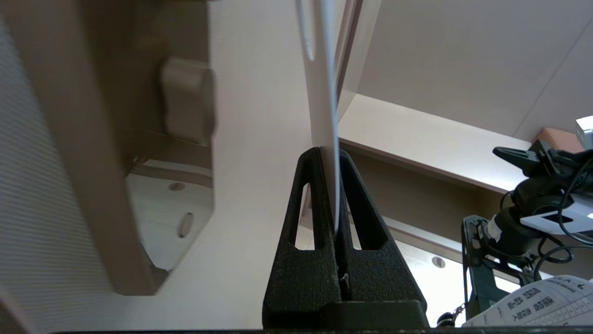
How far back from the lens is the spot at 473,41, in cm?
112

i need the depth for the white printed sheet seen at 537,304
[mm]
385

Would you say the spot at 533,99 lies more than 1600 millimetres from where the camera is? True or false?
False.

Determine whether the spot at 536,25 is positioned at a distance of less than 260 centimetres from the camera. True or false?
True.

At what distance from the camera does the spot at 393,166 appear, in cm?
153

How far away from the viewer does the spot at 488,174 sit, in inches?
42

